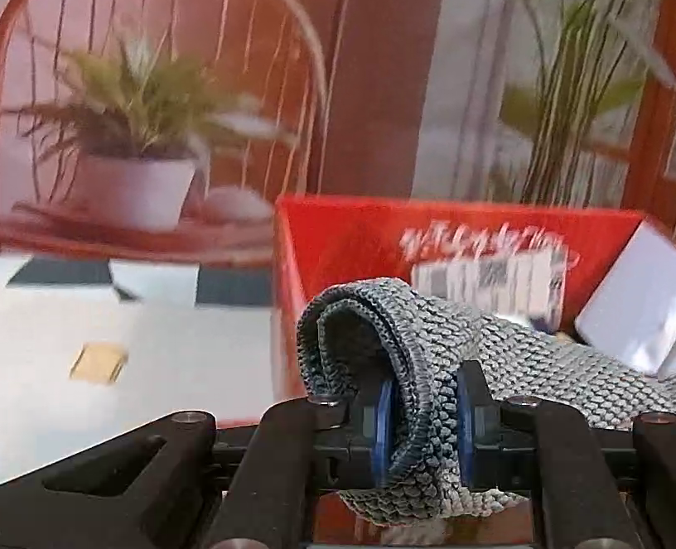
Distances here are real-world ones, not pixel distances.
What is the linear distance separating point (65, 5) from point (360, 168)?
381 millimetres

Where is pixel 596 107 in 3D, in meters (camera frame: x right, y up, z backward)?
(0.304, 0.197, -0.670)

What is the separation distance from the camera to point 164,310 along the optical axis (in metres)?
0.52

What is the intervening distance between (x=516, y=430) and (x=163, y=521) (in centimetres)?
6.0

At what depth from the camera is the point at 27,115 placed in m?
0.63

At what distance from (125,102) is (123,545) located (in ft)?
2.12

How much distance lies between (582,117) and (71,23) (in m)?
0.59

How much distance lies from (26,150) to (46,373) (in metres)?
0.34

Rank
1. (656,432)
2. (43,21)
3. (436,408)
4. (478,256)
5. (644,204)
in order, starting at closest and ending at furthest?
(656,432)
(436,408)
(478,256)
(43,21)
(644,204)

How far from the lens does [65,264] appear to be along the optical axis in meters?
0.57

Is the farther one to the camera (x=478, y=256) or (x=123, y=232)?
(x=123, y=232)

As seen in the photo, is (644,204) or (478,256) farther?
(644,204)

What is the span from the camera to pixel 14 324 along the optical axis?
1.539 feet

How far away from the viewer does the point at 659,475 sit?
7.7 centimetres

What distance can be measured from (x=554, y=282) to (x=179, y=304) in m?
0.32

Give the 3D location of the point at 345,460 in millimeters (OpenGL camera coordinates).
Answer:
(1, -30, -96)

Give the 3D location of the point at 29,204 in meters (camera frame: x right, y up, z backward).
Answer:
(-0.374, 0.076, -0.678)

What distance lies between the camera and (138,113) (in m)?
0.64

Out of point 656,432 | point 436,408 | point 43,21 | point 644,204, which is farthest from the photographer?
point 644,204

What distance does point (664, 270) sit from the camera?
0.42 metres

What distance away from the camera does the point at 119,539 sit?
0.06 m

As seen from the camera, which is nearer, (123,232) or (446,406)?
(446,406)

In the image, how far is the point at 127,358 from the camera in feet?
1.49
